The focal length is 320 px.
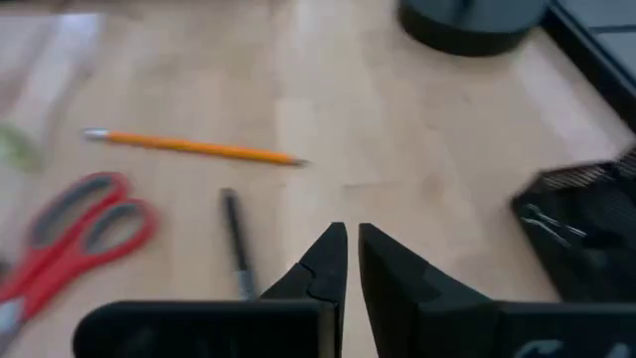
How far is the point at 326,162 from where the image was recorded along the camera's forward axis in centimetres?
25.4

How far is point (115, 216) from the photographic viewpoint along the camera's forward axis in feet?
0.730

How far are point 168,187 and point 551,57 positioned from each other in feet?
1.265

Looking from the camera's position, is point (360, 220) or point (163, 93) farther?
point (163, 93)

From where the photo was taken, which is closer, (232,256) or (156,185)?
(232,256)

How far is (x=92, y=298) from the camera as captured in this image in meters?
0.197

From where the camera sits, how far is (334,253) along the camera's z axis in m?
0.080

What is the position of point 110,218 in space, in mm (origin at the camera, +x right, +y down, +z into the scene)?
(-144, 26, 221)

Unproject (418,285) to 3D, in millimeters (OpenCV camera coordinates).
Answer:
(20, 21, 64)

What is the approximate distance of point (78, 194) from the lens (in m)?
0.231

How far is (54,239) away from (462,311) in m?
0.260

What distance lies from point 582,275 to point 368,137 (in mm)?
168

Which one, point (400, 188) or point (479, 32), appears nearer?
point (400, 188)

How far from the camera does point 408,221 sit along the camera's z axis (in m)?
0.226

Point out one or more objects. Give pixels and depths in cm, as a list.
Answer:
- thin yellow pencil (194,147): 25.7 cm

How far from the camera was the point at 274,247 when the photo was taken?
0.216 metres

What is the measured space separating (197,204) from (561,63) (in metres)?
0.371

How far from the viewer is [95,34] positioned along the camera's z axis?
34.9 centimetres
